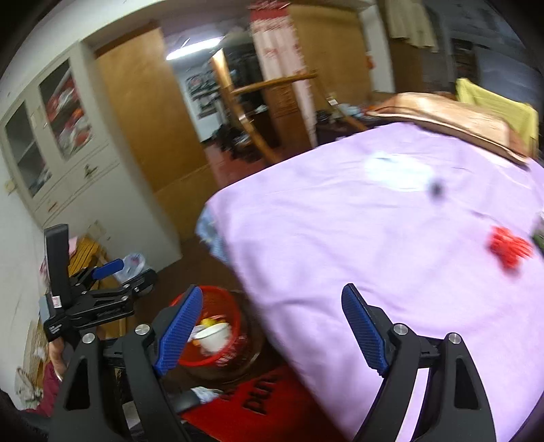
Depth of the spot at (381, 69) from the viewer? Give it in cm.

It's 166.1 centimetres away.

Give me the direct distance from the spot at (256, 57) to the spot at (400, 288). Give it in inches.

I'd say 170.0 inches.

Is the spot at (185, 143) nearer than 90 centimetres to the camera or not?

no

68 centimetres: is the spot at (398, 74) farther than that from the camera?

yes

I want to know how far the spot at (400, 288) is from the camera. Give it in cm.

Looks like 18.6 centimetres.

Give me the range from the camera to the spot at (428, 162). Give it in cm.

I'd estimate 34.2 centimetres.

